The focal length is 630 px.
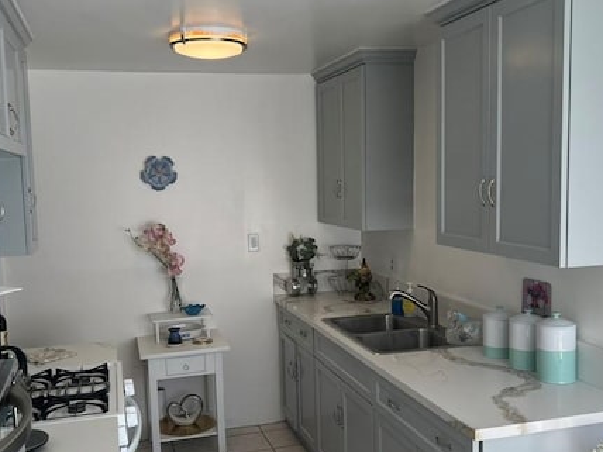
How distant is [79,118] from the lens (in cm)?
384

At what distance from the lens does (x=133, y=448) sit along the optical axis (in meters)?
2.15

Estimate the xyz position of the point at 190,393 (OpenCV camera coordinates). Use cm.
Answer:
(-73, 110, 410)

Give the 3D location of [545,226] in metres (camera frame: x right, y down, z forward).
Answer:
(0.79, 0.00, 2.04)

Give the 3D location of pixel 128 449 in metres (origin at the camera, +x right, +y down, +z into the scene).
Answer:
(-0.59, 0.76, 2.12)

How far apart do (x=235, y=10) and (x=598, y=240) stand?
1.61 meters

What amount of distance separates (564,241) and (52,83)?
306cm

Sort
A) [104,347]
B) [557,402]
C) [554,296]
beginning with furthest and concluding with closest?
[104,347] > [554,296] > [557,402]

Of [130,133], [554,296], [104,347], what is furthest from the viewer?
[130,133]

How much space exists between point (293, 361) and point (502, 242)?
2.03 metres

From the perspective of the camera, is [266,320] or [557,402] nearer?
[557,402]

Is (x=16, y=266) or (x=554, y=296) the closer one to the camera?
(x=554, y=296)

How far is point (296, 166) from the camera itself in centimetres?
427

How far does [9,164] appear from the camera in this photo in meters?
2.68

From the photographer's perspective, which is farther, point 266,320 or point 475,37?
point 266,320

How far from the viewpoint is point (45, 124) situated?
3781 mm

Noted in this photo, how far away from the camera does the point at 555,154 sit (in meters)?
1.98

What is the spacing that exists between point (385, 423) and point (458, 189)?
1.01 meters

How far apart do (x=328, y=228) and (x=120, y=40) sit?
1.92 m

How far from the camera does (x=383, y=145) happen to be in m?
3.57

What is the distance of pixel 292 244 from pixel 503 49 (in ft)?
7.49

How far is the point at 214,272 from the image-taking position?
4138 millimetres

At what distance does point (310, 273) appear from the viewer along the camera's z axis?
167 inches
